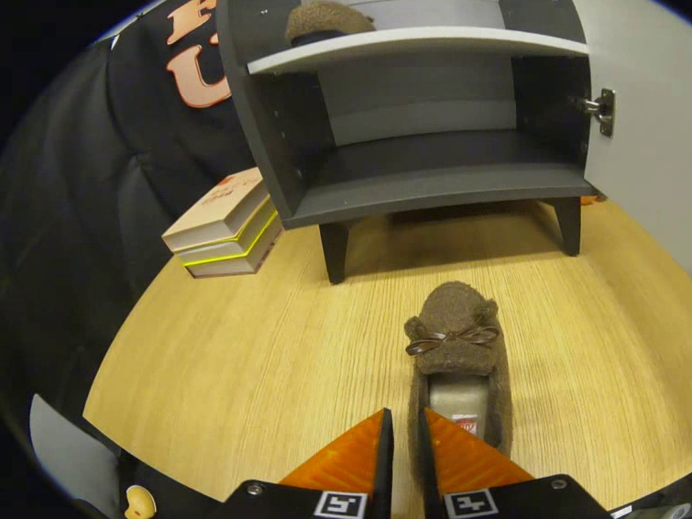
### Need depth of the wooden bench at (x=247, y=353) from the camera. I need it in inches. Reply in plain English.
12.8 in, roughly.

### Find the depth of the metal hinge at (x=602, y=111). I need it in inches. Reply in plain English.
Estimated at 6.5 in.

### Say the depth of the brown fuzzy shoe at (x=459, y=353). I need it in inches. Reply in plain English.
Looks like 6.6 in.

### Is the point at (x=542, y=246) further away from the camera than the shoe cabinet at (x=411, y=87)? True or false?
False.

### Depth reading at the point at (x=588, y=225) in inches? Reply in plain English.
Somewhere near 13.4 in.

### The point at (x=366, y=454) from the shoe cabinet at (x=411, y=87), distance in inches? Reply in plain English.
Just about 22.0 in.

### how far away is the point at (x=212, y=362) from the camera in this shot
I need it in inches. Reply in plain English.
It's about 12.9 in away.

